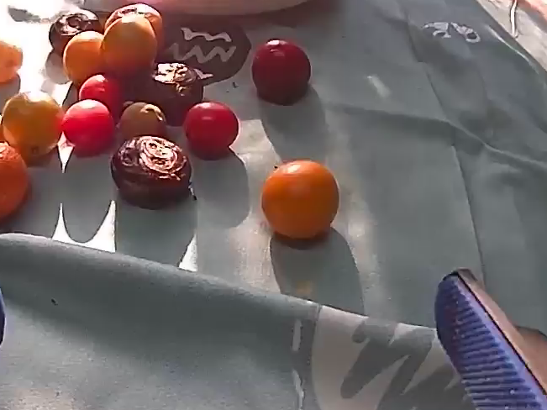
If this photo were rotated 360 degrees, which side would the smooth orange @ (x=82, y=61) be on, right or left?
A. right
B. left
-> B
Listing them left to right as the camera sees them, which should I name first, the smaller orange fruit @ (x=302, y=197) or the smooth orange @ (x=82, y=61)?
A. the smaller orange fruit
B. the smooth orange
-> B
Treating the image as a 2D array with row 0 at the bottom, is the smooth orange @ (x=82, y=61) in a lower-numbered row than the smaller orange fruit @ (x=302, y=197)?
A. yes
B. no
-> B
After rotating the image 180 degrees, would the smaller orange fruit @ (x=302, y=197) be shown higher than the smooth orange @ (x=82, y=61)?
A. yes
B. no
-> A
